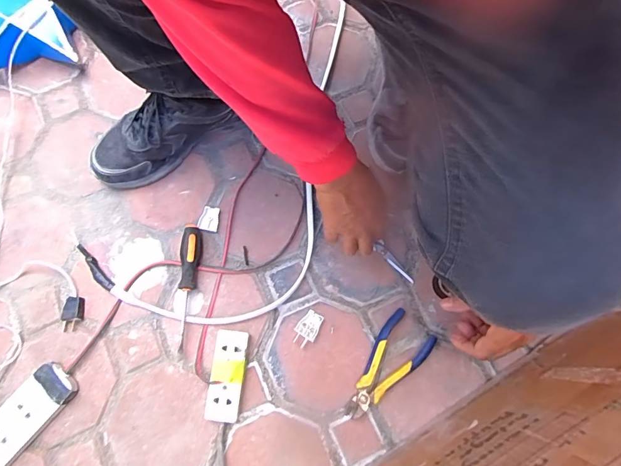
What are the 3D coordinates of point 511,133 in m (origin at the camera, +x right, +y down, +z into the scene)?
(0.133, -0.066, 0.265)

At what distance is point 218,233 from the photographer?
60.1 cm

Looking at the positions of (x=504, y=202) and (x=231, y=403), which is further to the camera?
(x=231, y=403)

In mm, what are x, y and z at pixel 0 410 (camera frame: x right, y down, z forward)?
(-406, 232, 499)

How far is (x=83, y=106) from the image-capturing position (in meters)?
0.672

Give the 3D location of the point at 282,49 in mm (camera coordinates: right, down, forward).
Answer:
(-24, -152, 324)

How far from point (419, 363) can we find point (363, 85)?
0.466m

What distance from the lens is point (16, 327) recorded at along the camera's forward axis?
1.816 ft

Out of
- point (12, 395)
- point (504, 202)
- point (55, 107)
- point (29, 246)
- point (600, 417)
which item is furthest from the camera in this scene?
point (55, 107)

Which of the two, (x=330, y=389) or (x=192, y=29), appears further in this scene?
(x=330, y=389)

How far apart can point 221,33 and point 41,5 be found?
56.2 cm

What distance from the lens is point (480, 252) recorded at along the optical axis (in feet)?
0.880

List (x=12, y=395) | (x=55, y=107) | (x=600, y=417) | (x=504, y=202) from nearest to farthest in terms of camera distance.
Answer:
(x=504, y=202) → (x=600, y=417) → (x=12, y=395) → (x=55, y=107)

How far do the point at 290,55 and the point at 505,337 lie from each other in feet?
1.181

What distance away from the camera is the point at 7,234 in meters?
0.601

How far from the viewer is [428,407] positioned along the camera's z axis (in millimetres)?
536

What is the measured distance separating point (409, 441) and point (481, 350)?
170 millimetres

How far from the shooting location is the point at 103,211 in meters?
0.618

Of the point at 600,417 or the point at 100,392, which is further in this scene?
the point at 100,392

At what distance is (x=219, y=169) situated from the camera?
635mm

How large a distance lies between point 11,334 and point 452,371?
63.1 centimetres

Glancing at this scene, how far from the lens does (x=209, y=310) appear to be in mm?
562

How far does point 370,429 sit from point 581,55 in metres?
0.477
